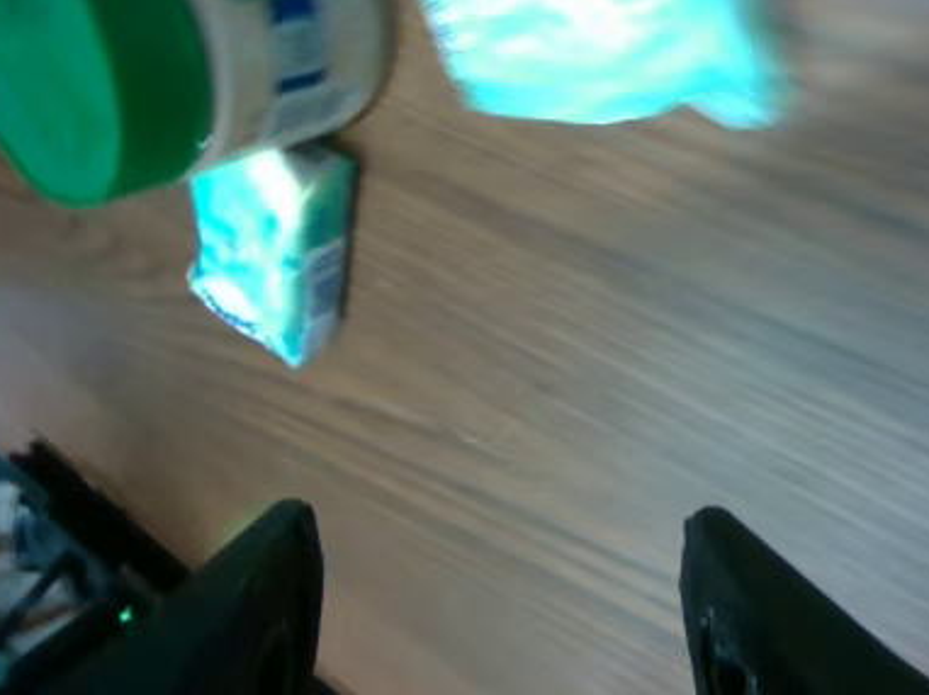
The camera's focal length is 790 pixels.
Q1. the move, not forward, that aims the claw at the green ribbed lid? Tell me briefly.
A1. Go 8.7cm left and 4.2cm up.

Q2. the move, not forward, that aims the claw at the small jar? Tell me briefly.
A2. Go 7.2cm left and 4.6cm up.

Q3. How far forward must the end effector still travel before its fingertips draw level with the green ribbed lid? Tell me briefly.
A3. Around 8.9cm forward.

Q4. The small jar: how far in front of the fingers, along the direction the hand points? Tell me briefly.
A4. Approx. 9.6cm.

